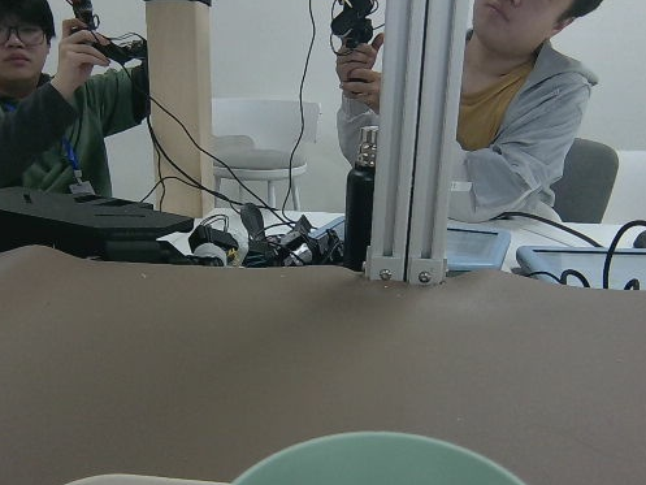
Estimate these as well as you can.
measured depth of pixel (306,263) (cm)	79.0
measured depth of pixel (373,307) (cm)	47.6
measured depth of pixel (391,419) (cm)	32.7
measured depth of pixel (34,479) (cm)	26.9
